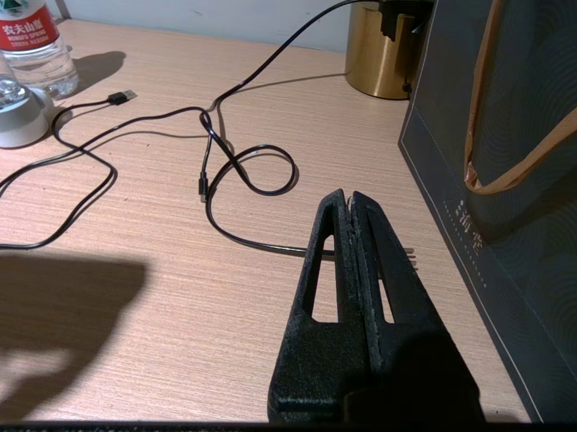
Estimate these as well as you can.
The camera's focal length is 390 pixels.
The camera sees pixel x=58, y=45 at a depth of forty-eight centimetres.
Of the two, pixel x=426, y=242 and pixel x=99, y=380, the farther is pixel x=426, y=242.
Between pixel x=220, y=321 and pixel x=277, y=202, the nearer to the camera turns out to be pixel x=220, y=321.
